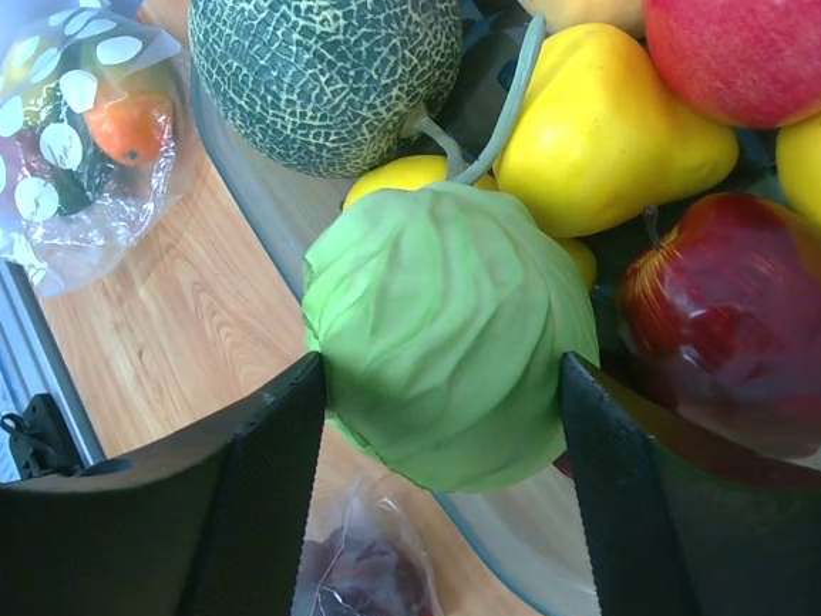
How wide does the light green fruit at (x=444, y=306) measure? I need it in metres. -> 0.070
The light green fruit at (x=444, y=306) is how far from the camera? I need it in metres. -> 0.127
